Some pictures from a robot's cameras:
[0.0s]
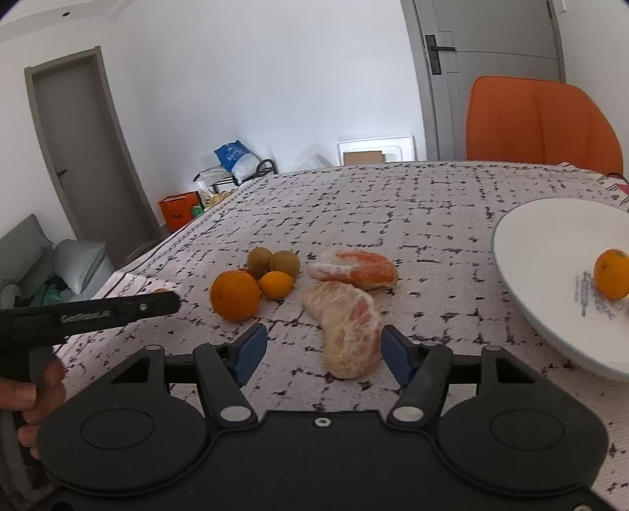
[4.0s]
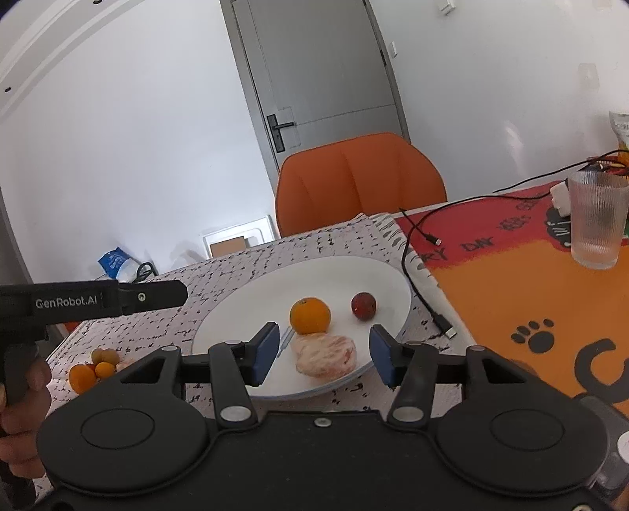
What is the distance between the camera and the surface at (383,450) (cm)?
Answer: approx. 4.6 centimetres
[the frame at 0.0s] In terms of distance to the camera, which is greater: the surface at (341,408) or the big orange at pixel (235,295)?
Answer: the big orange at pixel (235,295)
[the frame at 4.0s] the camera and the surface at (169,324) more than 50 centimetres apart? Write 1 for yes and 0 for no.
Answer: 0
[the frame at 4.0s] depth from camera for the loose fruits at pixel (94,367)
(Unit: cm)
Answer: approx. 28.8 centimetres
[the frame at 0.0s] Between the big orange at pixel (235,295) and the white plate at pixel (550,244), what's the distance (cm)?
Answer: approx. 26.6 centimetres
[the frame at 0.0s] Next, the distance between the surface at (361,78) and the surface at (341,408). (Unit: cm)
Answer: approx. 170.9 centimetres
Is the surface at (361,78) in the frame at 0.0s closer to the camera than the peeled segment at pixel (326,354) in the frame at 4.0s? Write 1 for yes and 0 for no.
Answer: 0
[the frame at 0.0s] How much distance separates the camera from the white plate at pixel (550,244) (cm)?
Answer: approx. 19.6 centimetres
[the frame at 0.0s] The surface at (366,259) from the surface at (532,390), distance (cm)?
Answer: approx. 16.3 centimetres
